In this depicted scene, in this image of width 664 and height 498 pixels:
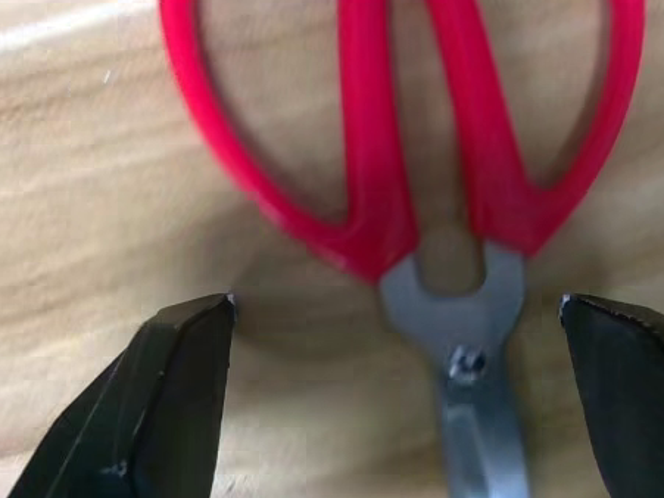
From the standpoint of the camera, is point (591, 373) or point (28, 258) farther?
point (28, 258)

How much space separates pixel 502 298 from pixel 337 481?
4.6cm

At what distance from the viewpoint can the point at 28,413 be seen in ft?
0.363

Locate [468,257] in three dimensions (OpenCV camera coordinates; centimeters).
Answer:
(2.5, 0.2, 10.7)

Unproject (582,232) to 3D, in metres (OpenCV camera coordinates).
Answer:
(0.047, -0.003, 0.108)

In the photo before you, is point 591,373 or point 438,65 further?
point 438,65

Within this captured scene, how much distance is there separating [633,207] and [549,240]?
0.018 m

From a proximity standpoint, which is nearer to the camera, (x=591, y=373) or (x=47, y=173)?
(x=591, y=373)

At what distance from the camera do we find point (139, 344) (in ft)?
0.254

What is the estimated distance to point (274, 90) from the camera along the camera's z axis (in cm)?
10.9

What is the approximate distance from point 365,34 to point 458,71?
0.059 feet

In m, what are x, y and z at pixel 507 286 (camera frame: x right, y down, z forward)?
(0.032, 0.007, 0.104)

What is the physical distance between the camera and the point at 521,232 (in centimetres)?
10.3

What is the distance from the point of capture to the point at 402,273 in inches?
4.10

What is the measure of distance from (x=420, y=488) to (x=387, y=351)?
2.6cm

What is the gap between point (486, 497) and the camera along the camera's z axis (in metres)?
0.103

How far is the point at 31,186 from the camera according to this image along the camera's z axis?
0.111 meters

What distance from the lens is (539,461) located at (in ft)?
0.341

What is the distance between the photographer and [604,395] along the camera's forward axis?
86 millimetres

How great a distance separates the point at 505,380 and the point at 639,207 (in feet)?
0.139

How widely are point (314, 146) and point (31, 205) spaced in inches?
2.14
